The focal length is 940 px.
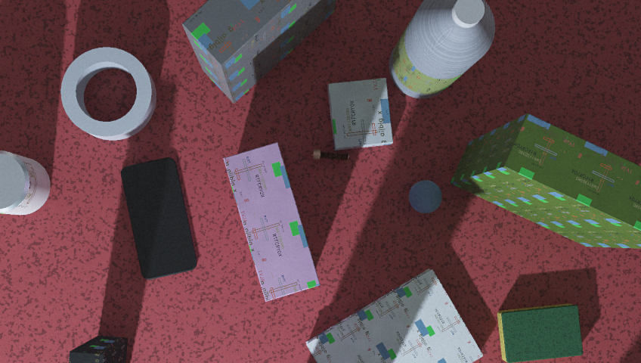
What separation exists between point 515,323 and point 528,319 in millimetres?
18

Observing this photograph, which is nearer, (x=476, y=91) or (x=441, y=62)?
(x=441, y=62)

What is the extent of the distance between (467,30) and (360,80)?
0.27 metres

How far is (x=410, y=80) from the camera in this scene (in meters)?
1.16

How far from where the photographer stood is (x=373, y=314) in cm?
119.6

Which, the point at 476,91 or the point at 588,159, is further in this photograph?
the point at 476,91

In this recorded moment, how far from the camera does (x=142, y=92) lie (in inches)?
46.28

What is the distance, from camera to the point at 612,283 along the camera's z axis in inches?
48.71

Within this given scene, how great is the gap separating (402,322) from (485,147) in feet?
0.85

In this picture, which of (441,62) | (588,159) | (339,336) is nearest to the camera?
(588,159)

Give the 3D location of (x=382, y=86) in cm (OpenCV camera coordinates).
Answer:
(8.1, -12.3, 121.1)

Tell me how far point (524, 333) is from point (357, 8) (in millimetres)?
475

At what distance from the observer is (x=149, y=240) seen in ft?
3.95

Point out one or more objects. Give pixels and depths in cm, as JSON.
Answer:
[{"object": "box", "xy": [360, 113], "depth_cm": 120.7}, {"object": "ball", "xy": [425, 197], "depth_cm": 119.0}]

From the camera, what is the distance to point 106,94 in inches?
48.09

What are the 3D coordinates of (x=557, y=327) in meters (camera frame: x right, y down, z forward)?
(0.304, 0.188, 1.201)

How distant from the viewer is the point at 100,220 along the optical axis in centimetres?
121.2

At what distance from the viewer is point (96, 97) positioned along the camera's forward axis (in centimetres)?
122.1
